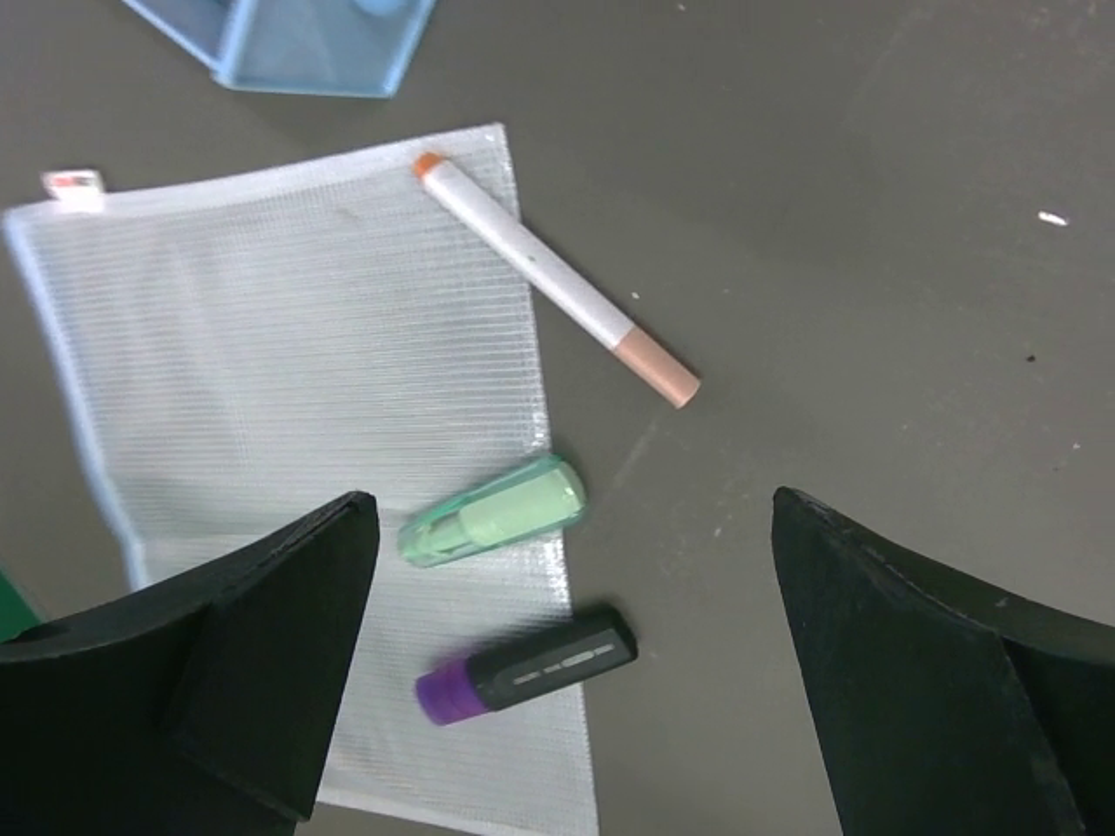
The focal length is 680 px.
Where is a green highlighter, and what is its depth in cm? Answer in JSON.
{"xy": [495, 514], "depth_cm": 26.3}
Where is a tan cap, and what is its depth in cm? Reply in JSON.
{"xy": [657, 368], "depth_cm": 23.1}
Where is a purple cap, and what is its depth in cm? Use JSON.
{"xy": [452, 692], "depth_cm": 29.8}
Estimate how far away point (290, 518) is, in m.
0.31
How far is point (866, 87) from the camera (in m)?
0.19
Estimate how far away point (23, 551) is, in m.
0.38
